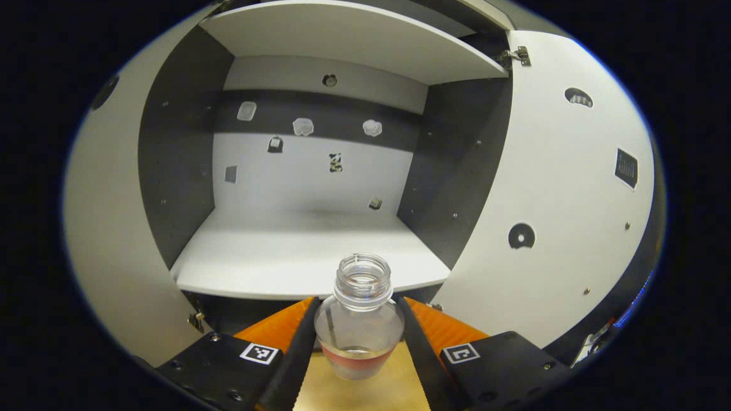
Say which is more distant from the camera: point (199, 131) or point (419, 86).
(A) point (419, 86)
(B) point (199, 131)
A
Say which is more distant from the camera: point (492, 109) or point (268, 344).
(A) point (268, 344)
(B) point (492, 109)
B
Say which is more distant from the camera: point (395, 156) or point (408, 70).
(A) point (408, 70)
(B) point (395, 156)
B
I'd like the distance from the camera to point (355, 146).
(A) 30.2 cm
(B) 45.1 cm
B
